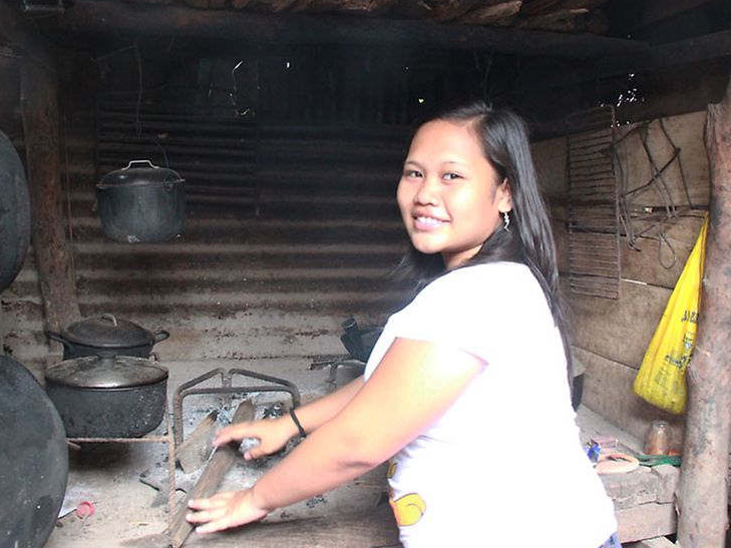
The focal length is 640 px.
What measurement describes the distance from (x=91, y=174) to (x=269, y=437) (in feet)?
12.1

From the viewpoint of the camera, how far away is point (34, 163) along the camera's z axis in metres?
4.40

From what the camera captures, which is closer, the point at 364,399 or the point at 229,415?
the point at 364,399

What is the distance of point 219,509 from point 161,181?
94.8 inches

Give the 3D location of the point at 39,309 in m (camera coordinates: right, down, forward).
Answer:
(-2.58, 0.28, 5.03)

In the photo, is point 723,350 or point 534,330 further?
point 723,350

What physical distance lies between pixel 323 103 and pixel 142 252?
6.70ft

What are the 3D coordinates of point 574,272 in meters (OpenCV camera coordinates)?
(1.40, -0.01, 4.30)

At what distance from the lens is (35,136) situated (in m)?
4.34

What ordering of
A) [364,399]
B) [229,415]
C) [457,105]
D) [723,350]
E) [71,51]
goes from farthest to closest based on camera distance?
1. [71,51]
2. [229,415]
3. [723,350]
4. [457,105]
5. [364,399]

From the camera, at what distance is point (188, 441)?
3.02 metres

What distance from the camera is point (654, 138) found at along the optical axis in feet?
11.9

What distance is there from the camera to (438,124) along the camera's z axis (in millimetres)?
1723

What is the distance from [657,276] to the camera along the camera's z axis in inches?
143

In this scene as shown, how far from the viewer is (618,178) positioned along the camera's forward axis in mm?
3840

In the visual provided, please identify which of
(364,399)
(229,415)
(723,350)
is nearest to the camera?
(364,399)

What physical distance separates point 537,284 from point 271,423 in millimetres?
1095

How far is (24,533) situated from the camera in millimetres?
1901

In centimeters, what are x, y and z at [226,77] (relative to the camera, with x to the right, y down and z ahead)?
(-120, -169, 546)

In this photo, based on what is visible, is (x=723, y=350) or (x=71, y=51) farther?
(x=71, y=51)

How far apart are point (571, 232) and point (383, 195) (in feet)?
6.22

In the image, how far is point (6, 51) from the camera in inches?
174

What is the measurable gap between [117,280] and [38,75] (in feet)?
5.75
